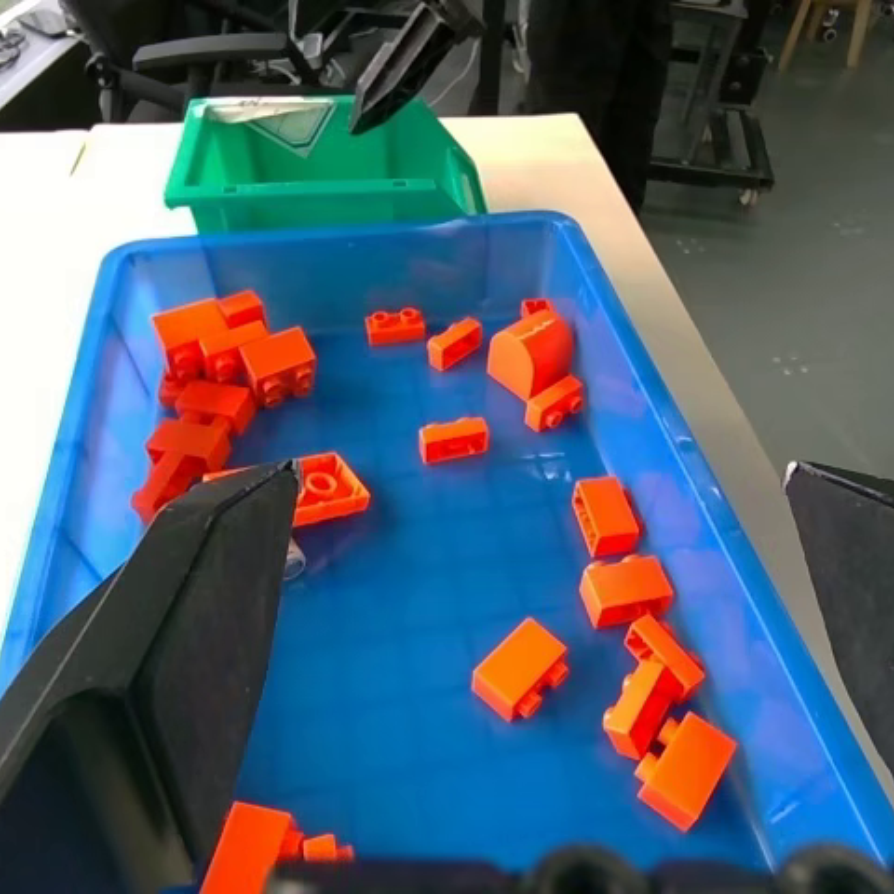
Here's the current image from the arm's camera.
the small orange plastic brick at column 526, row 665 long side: 32 mm
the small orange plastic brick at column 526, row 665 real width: 21 mm
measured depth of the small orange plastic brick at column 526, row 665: 252 mm
